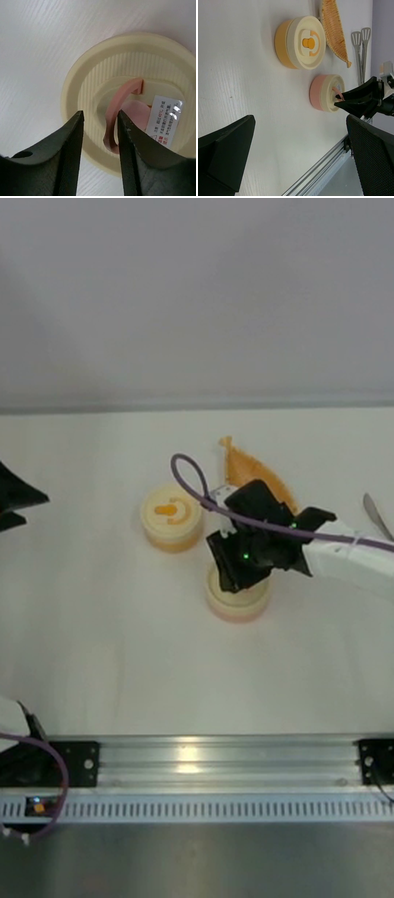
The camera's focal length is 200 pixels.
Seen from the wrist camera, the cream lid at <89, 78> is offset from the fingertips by 0.9 centimetres left.
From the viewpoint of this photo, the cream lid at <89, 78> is 17.7 centimetres away.
